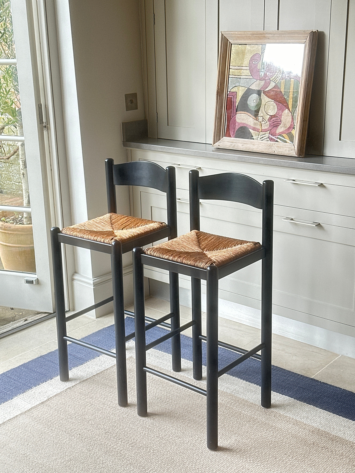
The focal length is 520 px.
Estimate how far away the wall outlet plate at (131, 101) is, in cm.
323.8
